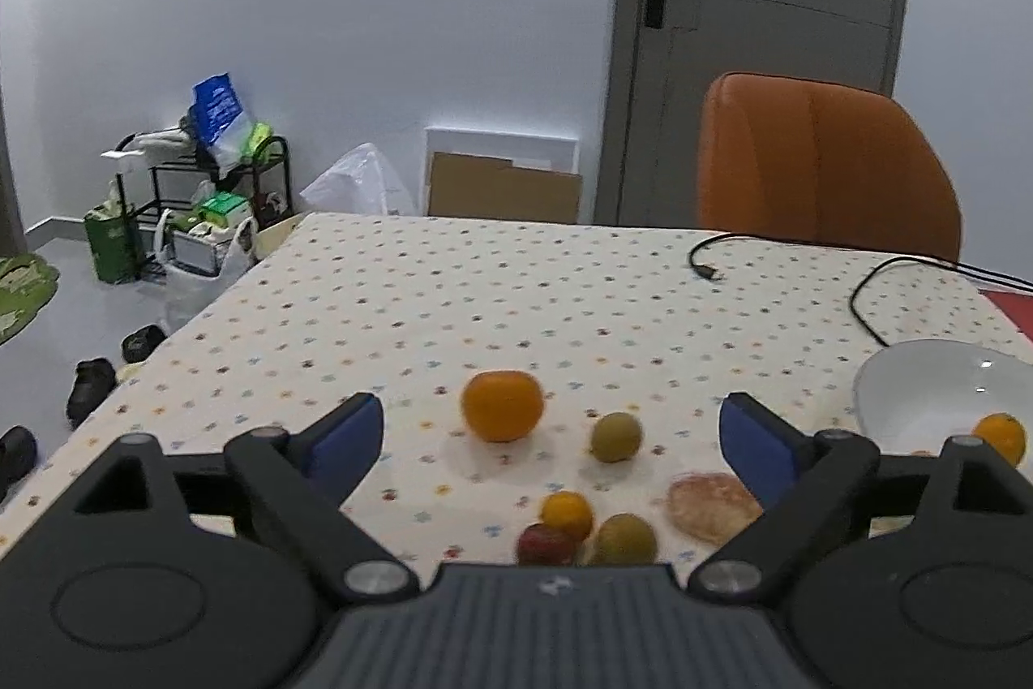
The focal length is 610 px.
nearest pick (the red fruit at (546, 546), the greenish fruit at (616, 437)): the red fruit
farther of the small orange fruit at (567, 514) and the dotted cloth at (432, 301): the dotted cloth
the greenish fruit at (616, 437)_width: 0.028 m
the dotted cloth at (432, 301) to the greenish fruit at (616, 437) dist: 0.200 m
